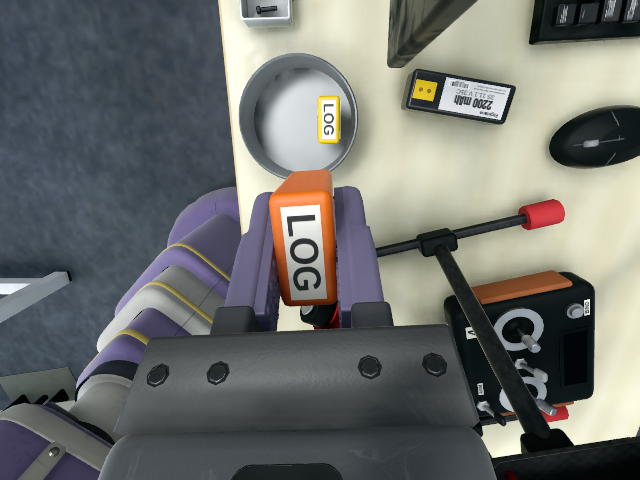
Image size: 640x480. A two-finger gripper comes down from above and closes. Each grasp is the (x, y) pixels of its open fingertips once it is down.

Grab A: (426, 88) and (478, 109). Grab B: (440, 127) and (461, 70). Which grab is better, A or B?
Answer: B

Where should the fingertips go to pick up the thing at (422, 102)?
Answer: [[444, 129], [461, 67]]

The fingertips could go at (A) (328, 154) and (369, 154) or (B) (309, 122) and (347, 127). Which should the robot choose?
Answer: B

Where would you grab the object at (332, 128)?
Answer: [[307, 121], [349, 121]]

